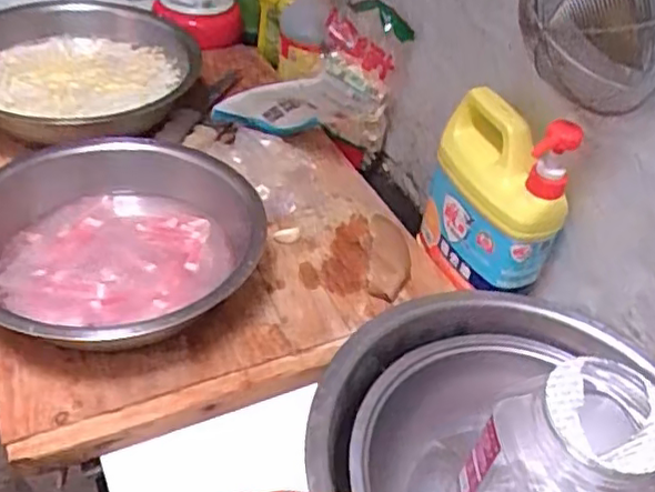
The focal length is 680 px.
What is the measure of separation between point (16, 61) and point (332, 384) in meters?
0.613

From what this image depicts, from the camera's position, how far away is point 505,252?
62.4cm

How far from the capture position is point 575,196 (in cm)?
59.0

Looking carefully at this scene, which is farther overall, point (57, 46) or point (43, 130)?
point (57, 46)

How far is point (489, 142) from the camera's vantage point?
0.619 metres

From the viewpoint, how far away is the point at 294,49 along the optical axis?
958 mm

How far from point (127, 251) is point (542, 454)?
398mm

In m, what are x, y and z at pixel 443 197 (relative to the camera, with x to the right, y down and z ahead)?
(0.118, -0.049, 0.684)

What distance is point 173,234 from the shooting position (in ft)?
2.164

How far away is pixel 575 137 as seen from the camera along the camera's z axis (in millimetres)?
546

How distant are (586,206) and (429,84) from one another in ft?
0.937

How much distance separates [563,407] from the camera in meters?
0.404

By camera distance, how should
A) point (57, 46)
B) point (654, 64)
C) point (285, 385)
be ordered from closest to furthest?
1. point (654, 64)
2. point (285, 385)
3. point (57, 46)

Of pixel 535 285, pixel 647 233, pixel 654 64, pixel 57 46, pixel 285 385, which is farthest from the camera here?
pixel 57 46

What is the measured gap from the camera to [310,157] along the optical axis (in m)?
0.802

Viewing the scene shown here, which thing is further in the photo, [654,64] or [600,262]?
[600,262]

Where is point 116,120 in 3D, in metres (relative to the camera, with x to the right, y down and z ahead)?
(-0.223, -0.132, 0.725)

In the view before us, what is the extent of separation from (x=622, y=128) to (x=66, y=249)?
495 millimetres

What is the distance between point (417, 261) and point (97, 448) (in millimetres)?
383

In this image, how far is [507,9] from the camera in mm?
664

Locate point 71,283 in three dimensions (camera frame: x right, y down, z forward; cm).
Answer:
(-22.5, 3.3, 60.4)

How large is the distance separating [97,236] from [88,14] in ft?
1.400

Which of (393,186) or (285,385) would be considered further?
(393,186)
